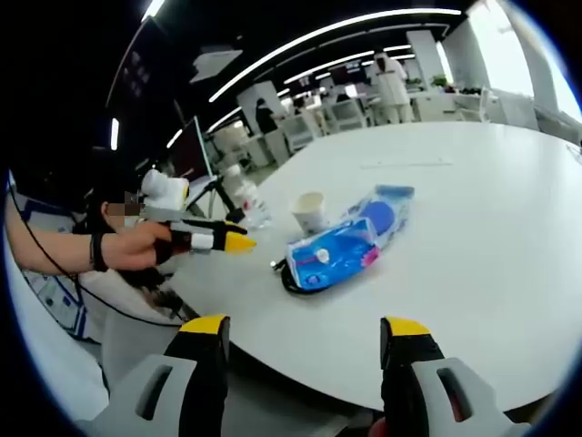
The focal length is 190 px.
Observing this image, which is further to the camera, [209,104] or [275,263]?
[209,104]

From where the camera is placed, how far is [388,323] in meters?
0.09

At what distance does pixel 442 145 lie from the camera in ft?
1.63

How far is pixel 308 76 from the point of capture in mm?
2666

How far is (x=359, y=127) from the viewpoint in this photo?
243.2cm

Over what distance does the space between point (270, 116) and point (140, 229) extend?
3294mm

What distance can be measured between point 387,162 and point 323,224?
360 mm

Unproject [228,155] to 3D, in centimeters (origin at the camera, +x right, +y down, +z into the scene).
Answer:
(-172.2, -174.6, 422.5)

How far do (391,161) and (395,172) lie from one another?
8.1 centimetres

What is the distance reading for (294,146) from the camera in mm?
2828

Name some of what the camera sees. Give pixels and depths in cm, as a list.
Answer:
- cup (309, 211): 32.0 cm
- desks (364, 173): 53.4 cm

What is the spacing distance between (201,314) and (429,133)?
3.289 feet

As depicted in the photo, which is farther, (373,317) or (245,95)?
(245,95)

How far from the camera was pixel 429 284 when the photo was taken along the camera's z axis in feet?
0.69

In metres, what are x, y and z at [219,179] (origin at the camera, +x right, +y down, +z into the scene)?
(-0.283, -0.168, 0.626)

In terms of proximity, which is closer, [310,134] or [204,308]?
[204,308]

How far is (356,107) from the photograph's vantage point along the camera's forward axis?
2261mm

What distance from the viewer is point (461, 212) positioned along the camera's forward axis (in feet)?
0.88
